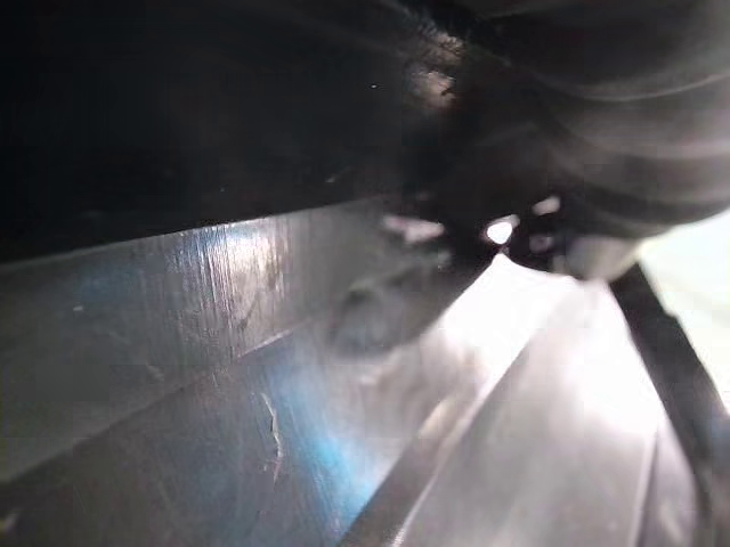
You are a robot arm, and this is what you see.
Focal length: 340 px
(1) Depth to point [697, 205], please. Report lengths in centimetres.
Solution: 7.4
(2) What distance separates point [252, 452] from the camera in centimetres?
Solution: 7.3
(3) Looking at this photo, what's the depth of point [237, 529] in centimetres?
Solution: 6.5
(4) i need the depth for point [553, 65]
Report lengths in centimetres.
Solution: 5.8
(5) Estimate the camera's range to point [305, 63]. Report lengths in centimetres.
Solution: 6.0
